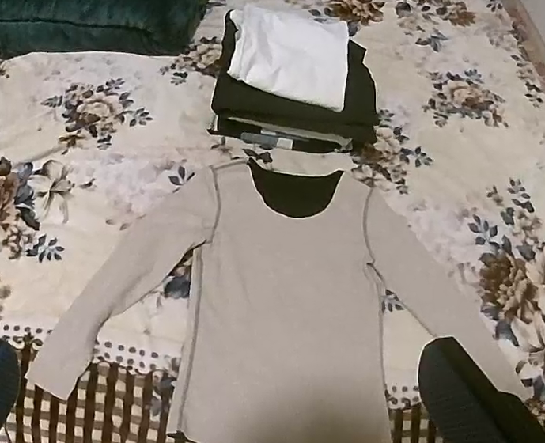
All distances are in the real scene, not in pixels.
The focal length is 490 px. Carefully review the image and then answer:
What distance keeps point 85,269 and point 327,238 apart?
1.379 ft

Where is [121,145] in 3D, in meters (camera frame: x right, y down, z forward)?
(-0.289, -0.144, 0.893)

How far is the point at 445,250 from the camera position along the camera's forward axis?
889 mm

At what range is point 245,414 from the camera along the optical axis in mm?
677

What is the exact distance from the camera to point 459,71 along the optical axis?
1.11 m

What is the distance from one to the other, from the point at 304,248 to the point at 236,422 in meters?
0.32

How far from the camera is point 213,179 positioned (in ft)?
2.88

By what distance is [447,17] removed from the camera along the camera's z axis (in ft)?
3.99

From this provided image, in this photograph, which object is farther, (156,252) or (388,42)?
(388,42)

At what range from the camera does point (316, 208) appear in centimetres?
88.3

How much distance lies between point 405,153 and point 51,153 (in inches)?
28.17

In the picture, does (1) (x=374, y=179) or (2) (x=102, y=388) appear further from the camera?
(1) (x=374, y=179)

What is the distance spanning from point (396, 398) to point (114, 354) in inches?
17.56

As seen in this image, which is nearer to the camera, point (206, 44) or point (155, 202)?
point (155, 202)

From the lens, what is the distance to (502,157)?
3.298ft

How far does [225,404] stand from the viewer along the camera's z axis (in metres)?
0.68

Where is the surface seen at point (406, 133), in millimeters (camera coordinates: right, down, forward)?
(293, -186, 1011)
